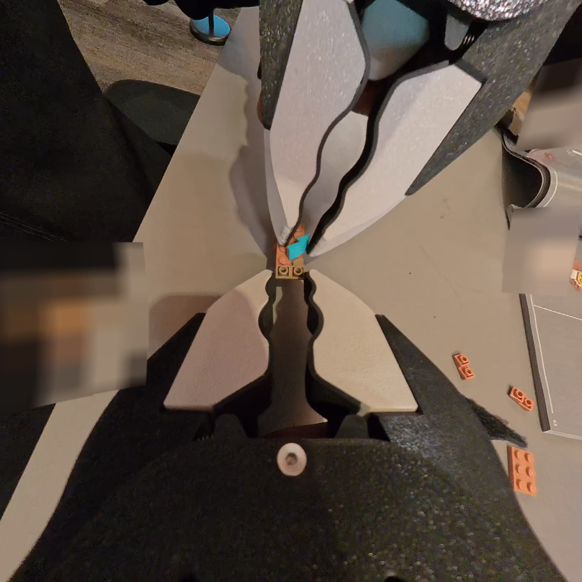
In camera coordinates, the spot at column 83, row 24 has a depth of 123.8 centimetres.
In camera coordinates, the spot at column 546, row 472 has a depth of 16.1 centimetres.
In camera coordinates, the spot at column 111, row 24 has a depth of 128.1 centimetres.
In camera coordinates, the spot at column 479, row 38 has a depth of 7.7 centimetres.
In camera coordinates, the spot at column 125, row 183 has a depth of 19.6 centimetres.
